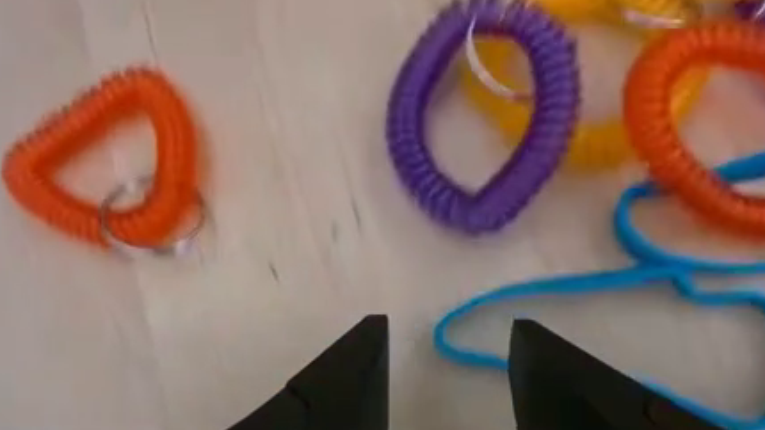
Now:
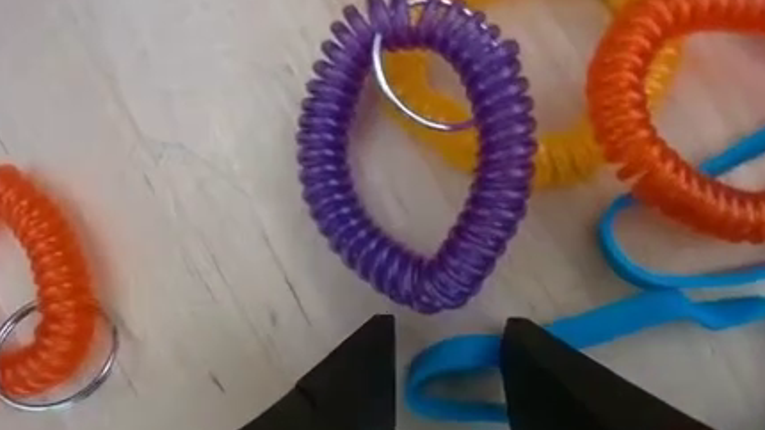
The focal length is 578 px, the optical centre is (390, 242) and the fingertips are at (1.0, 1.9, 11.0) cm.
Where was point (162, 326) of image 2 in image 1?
[242, 220]
